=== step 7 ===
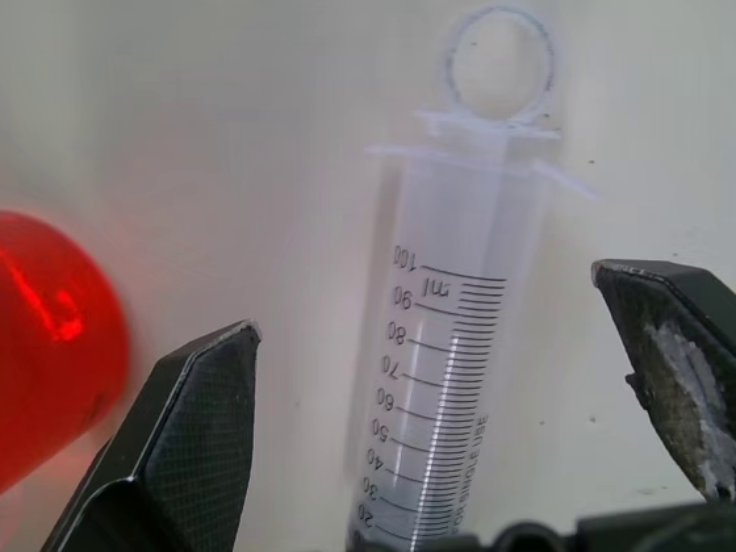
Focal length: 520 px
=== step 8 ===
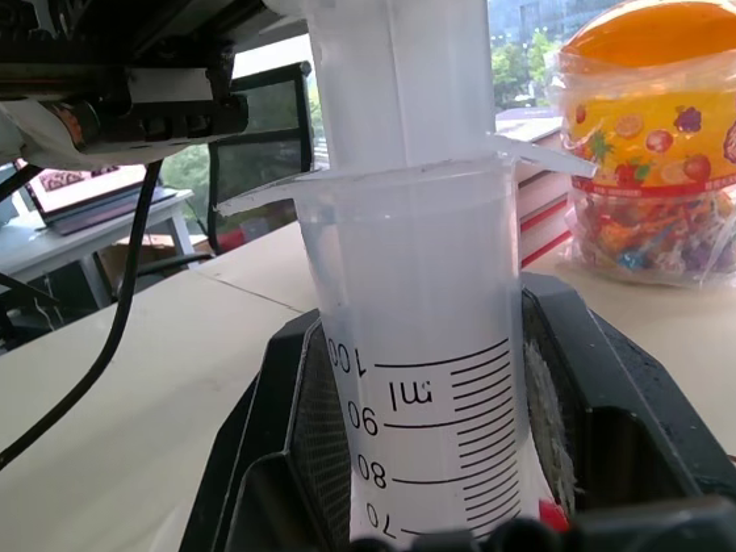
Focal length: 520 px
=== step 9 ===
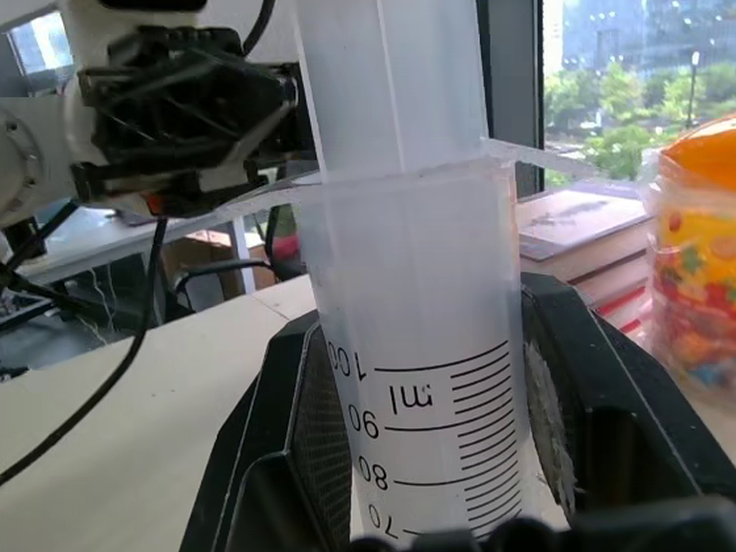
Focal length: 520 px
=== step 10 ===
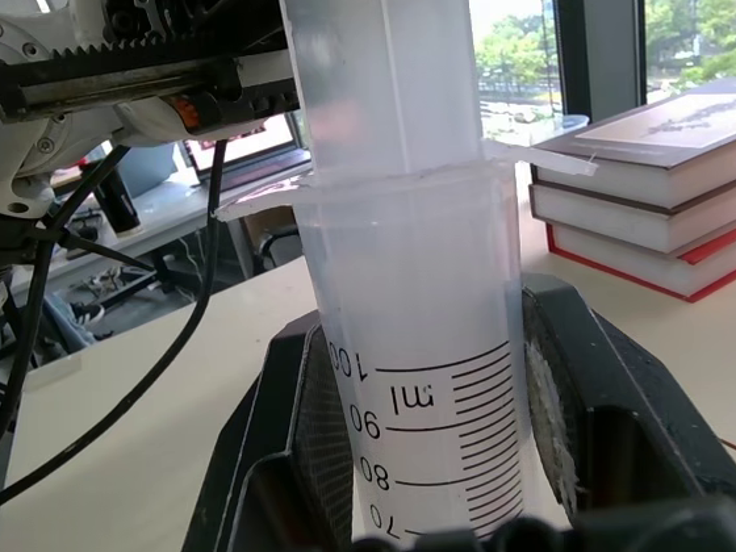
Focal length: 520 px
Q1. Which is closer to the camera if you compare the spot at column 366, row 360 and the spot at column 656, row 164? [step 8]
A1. The spot at column 366, row 360.

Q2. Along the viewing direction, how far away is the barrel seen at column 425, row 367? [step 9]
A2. 0.080 m.

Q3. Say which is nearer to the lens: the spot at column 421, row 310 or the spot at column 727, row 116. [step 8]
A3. The spot at column 421, row 310.

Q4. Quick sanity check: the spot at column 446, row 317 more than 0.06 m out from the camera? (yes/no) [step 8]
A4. Yes.

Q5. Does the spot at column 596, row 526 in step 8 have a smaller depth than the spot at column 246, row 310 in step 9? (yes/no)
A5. Yes.

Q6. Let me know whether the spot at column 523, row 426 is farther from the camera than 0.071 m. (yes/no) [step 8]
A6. Yes.

